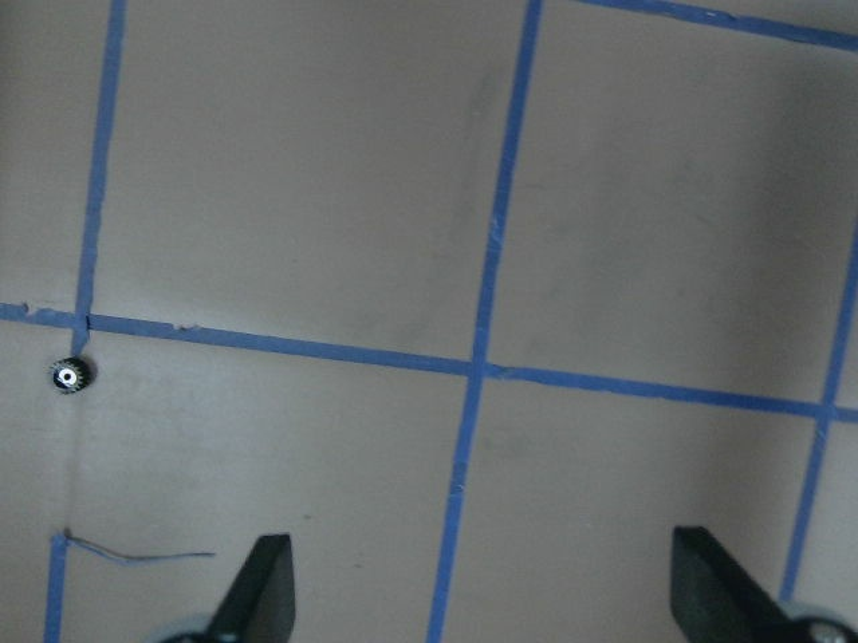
What's the grasp width for the small black toothed bearing gear located at 70,374?
About 24 millimeters.

